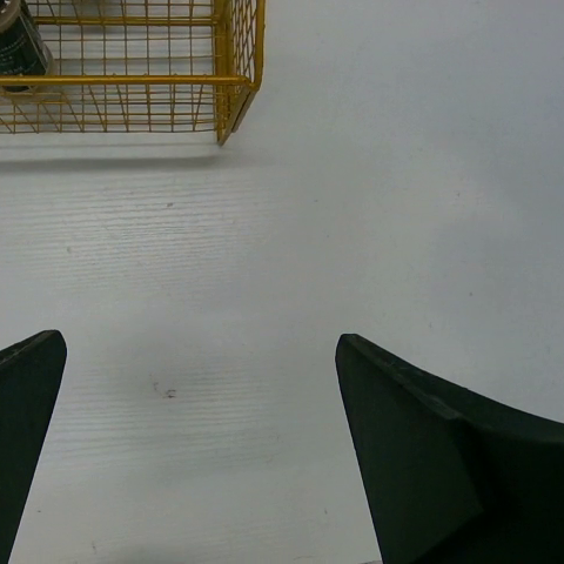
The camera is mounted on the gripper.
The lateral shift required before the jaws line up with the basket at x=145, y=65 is 2 in left.
